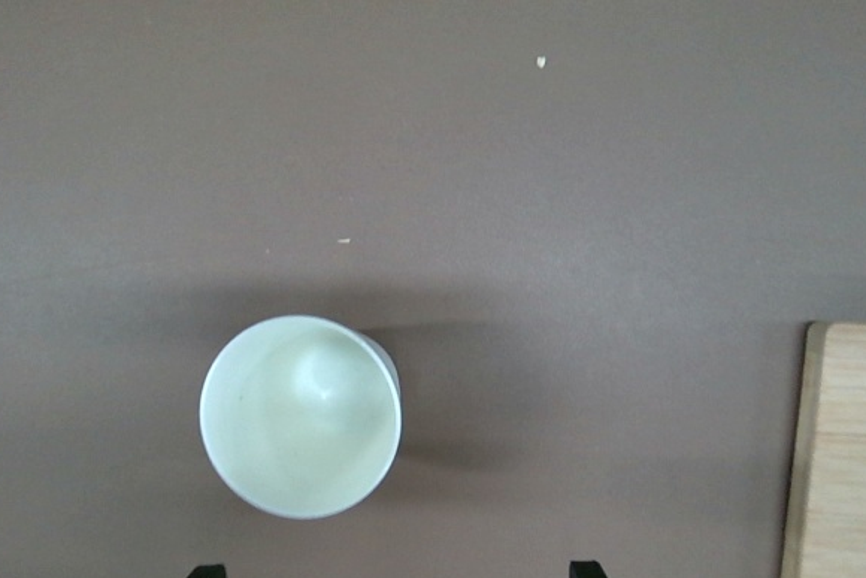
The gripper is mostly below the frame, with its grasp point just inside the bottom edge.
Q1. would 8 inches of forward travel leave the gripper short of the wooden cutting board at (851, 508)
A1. nope

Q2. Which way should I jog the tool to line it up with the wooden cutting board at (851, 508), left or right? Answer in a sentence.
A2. Horizontally, the wooden cutting board at (851, 508) is offset from the gripper to the right.

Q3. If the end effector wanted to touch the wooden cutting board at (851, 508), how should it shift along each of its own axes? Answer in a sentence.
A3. Move 8.3 inches to the right, 0.9 inches down and 4.2 inches forward.

